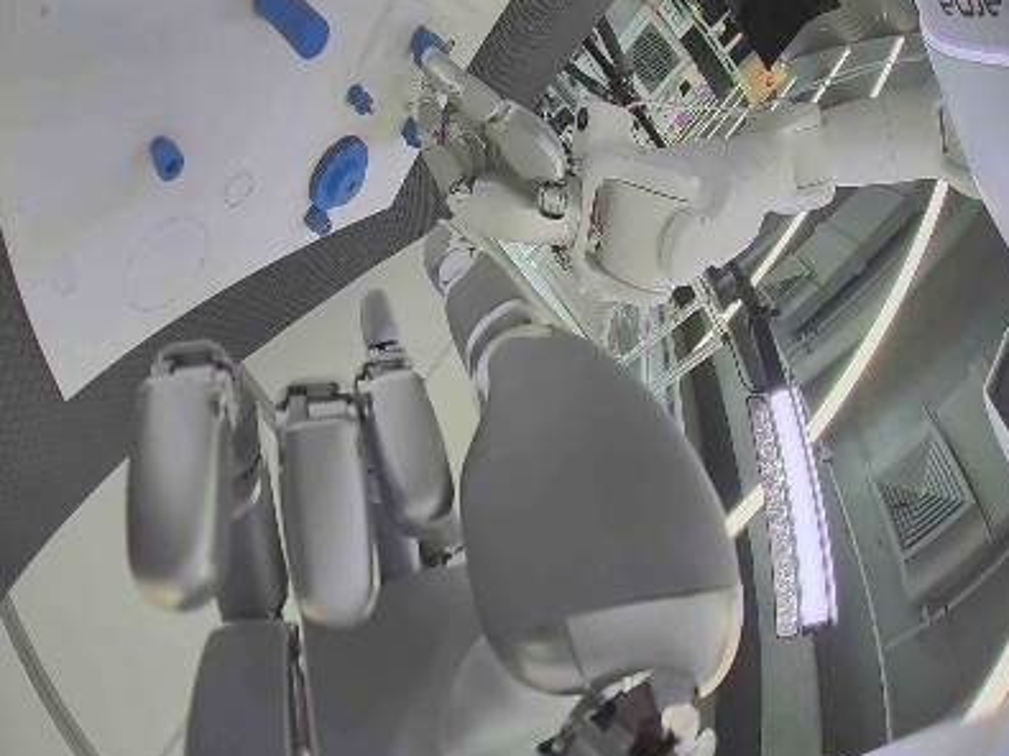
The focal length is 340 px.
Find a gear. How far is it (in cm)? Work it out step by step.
Location: (341, 169)
Edges: (314, 201), (366, 149)
Size in pixels = sqrt((366 - 314)**2 + (201 - 149)**2) = 74 px
True size ~ 5.8 cm
Distance from the camera = focal length * true size / size in pixels = 340 * 5.8 / 74 = 26.6 cm
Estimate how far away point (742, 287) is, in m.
0.584
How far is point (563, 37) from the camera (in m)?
0.456
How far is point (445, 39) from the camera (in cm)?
24.8
